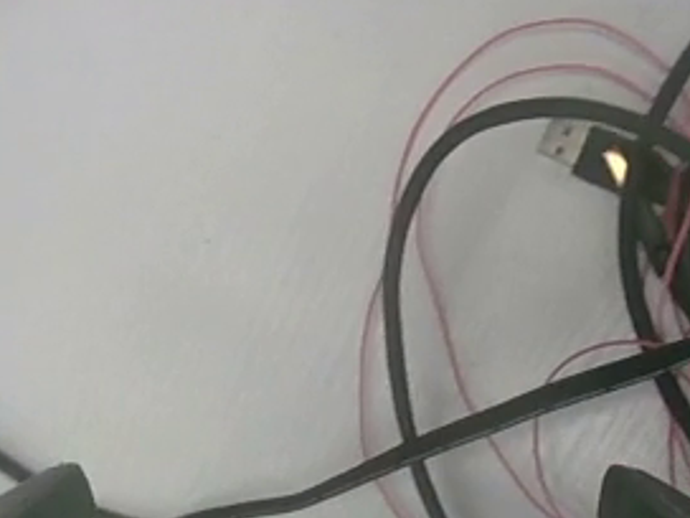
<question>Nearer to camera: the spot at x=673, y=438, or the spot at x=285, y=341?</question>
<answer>Going with the spot at x=673, y=438.</answer>
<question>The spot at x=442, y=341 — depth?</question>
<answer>Roughly 0.313 m from the viewpoint.</answer>
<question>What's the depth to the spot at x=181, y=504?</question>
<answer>About 0.333 m.</answer>
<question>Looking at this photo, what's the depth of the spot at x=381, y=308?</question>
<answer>0.322 m from the camera.</answer>
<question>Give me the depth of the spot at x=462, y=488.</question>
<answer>About 0.302 m.</answer>
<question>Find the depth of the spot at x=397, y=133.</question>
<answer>That's 0.332 m.</answer>
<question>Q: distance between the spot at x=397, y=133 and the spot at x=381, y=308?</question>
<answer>Estimated: 0.058 m.</answer>
